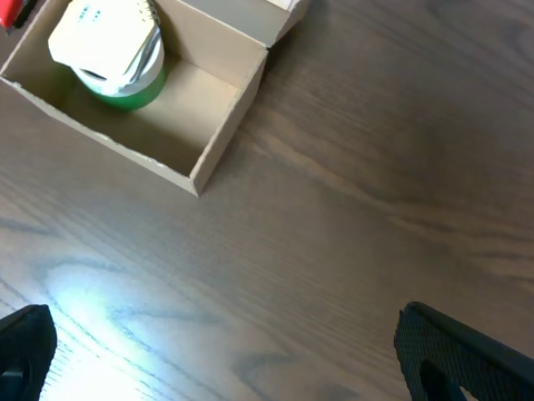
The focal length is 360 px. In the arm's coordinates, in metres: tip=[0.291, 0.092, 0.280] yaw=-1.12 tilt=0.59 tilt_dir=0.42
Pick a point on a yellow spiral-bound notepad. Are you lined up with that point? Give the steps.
Yellow spiral-bound notepad: pixel (106, 28)
Where the gripper would land: (218, 275)
Gap right in the picture ≈ -0.099 m
Gap up in the picture ≈ 0.213 m
Picture right, in the arm's axes = (cos(yaw), sin(yaw)) = (cos(-1.12), sin(-1.12)) = (0.436, -0.900)
Picture up, in the arm's axes = (-sin(yaw), cos(yaw)) = (0.900, 0.436)
Move = gap right · picture right + gap up · picture up = -0.099 · (0.436, -0.900) + 0.213 · (0.900, 0.436) = (0.149, 0.182) m
Target = tip + move = (0.291, 0.092) + (0.149, 0.182) = (0.440, 0.274) m
Length of the move = √(0.149² + 0.182²) = 0.235 m
Lined up (within 0.02 m)? 0.235 ≥ 0.02, so no
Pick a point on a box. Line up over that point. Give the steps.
Box: pixel (172, 135)
Where the gripper would land: (218, 275)
Gap right in the picture ≈ -0.051 m
Gap up in the picture ≈ 0.151 m
Picture right, in the arm's axes = (cos(yaw), sin(yaw)) = (cos(-1.12), sin(-1.12)) = (0.436, -0.900)
Picture up, in the arm's axes = (-sin(yaw), cos(yaw)) = (0.900, 0.436)
Move = gap right · picture right + gap up · picture up = -0.051 · (0.436, -0.900) + 0.151 · (0.900, 0.436) = (0.114, 0.112) m
Target = tip + move = (0.291, 0.092) + (0.114, 0.112) = (0.405, 0.204) m
Length of the move = √(0.114² + 0.112²) = 0.160 m
Already lined up (within 0.02 m)? 0.160 ≥ 0.02, so no
